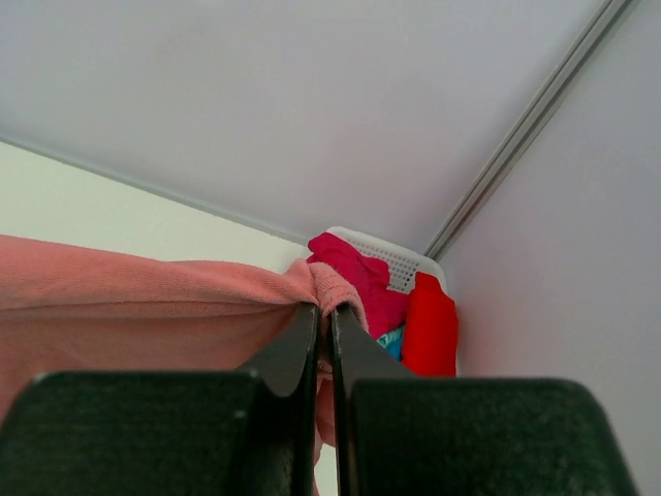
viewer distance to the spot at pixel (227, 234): 0.848 metres
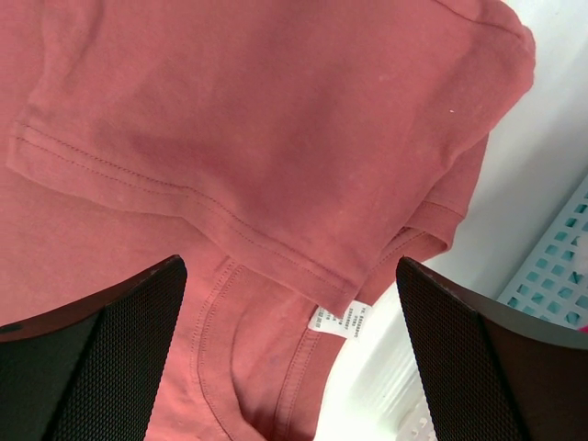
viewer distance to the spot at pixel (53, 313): 0.088 metres
